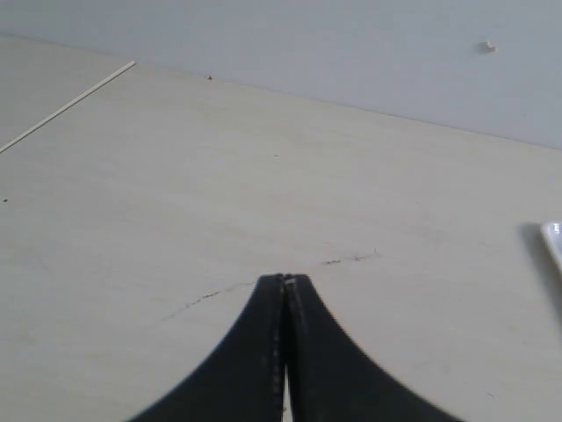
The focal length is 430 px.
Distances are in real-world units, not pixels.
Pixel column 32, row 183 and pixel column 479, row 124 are 59.2 cm apart.
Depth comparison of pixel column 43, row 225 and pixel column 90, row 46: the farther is pixel column 90, row 46.
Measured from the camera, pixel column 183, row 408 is 6.1 cm away.
